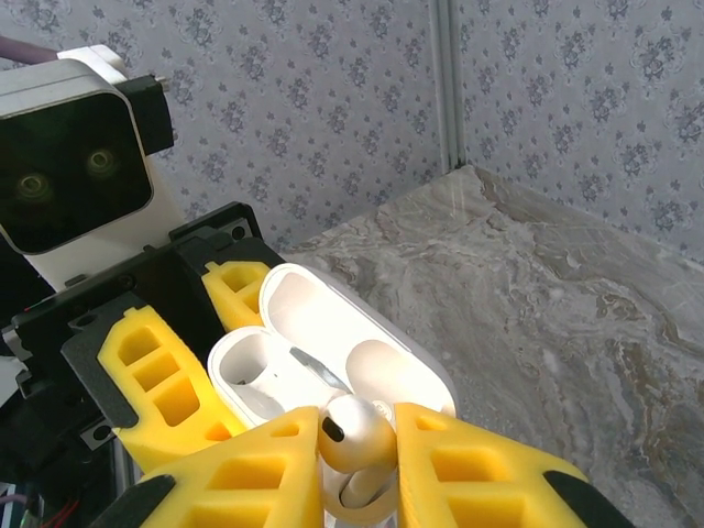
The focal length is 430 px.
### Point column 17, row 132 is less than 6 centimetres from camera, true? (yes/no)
no

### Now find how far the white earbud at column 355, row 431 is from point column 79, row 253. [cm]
10.4

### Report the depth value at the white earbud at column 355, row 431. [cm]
8.4

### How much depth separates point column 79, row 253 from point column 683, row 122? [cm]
37.6

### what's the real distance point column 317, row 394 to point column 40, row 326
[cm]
8.9

